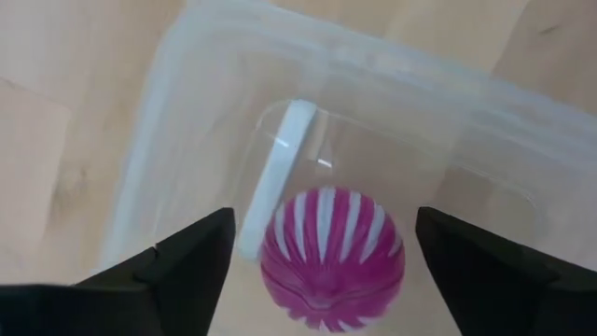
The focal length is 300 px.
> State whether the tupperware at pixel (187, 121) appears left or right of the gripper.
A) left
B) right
A)
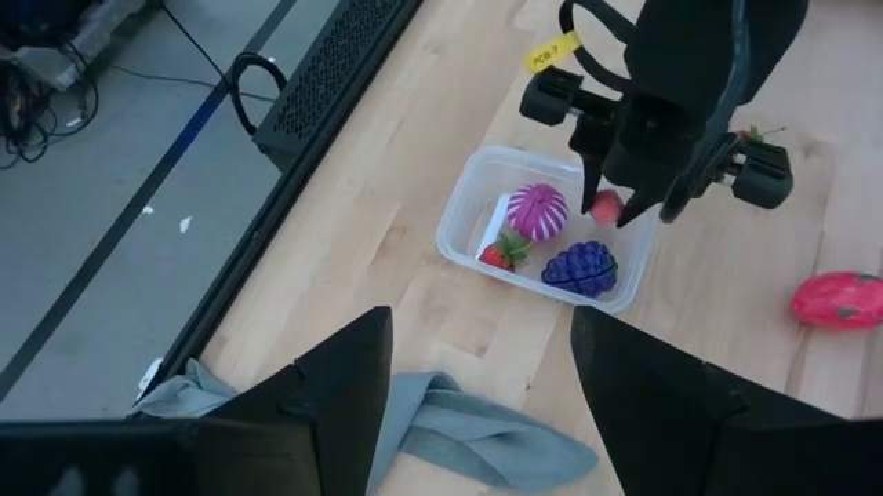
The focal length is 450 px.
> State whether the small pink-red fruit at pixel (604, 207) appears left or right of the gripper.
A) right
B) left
A)
